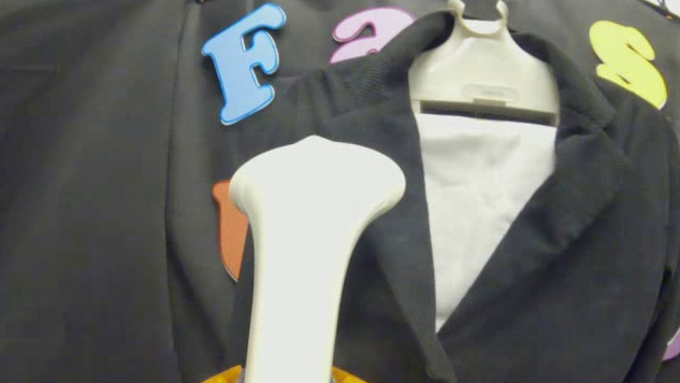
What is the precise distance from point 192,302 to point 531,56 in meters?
0.983

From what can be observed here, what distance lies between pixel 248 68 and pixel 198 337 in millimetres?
873

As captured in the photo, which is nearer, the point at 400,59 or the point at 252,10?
the point at 400,59

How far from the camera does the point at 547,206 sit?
0.731 feet

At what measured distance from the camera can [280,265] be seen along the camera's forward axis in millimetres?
130

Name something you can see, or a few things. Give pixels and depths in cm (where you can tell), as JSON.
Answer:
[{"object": "white shirt", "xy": [485, 194], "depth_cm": 25.7}, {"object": "dark jacket", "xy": [559, 270], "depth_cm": 21.2}, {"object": "garment steamer", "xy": [297, 270], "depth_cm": 12.9}, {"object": "pale hanger", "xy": [482, 70]}]

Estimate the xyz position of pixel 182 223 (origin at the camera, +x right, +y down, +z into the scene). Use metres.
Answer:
(-0.420, 0.091, 0.855)

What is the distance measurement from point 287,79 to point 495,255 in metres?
0.709

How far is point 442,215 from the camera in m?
0.268

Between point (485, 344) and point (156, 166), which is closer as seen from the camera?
point (485, 344)

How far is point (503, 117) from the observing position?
0.905ft

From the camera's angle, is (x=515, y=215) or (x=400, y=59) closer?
(x=515, y=215)

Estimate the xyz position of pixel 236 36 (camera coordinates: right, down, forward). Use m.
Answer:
(-0.269, -0.517, 0.860)

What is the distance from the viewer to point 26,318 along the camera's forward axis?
487mm

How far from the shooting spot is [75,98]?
60.7 centimetres

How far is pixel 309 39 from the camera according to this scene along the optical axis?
79.5 cm

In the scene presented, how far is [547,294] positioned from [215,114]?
90.1cm

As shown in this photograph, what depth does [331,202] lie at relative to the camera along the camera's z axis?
0.149m
